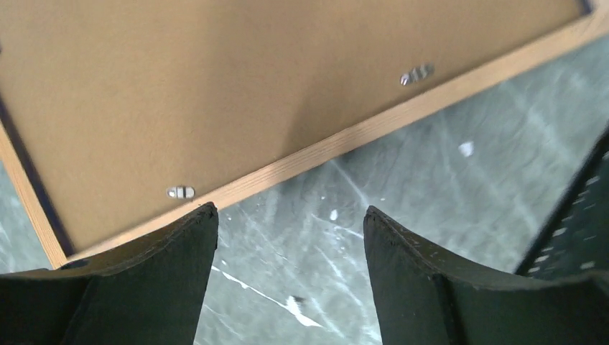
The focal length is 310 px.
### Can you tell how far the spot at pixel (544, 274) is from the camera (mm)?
Approximately 219 millimetres

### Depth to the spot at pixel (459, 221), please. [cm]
Approximately 22.4 centimetres

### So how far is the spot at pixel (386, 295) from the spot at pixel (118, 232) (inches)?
Approximately 9.1 inches

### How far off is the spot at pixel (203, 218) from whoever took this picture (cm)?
Approximately 12.6 centimetres

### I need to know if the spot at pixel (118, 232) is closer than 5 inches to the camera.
No

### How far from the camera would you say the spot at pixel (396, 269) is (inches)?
Approximately 3.8 inches

